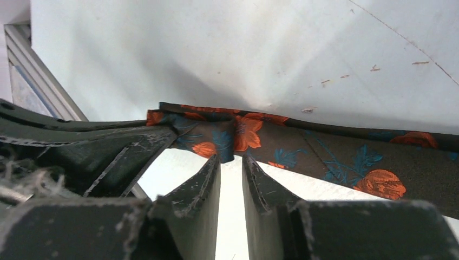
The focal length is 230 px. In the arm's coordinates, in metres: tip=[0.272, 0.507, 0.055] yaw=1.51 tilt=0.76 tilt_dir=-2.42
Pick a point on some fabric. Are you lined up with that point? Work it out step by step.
Fabric: at (397, 164)
Where the gripper would land, going straight down: (253, 142)
Error right in the picture ≈ 0.088 m
Error up in the picture ≈ 0.007 m, ignoring height (the point only appears below the landing spot because of the viewpoint)
Picture right, in the arm's axes = (cos(yaw), sin(yaw)) = (cos(1.51), sin(1.51)) = (0.061, 0.998)
Picture up, in the arm's axes = (-sin(yaw), cos(yaw)) = (-0.998, 0.061)
Move = error right * picture right + error up * picture up = 0.088 * (0.061, 0.998) + 0.007 * (-0.998, 0.061) = (-0.002, 0.088) m
Target = tip + move = (0.272, 0.507) + (-0.002, 0.088) = (0.270, 0.595) m
Distance to move = sqrt((-0.002)^2 + 0.088^2) = 0.088 m
Lined up (within 0.02 m)? 0.088 >= 0.02, so no
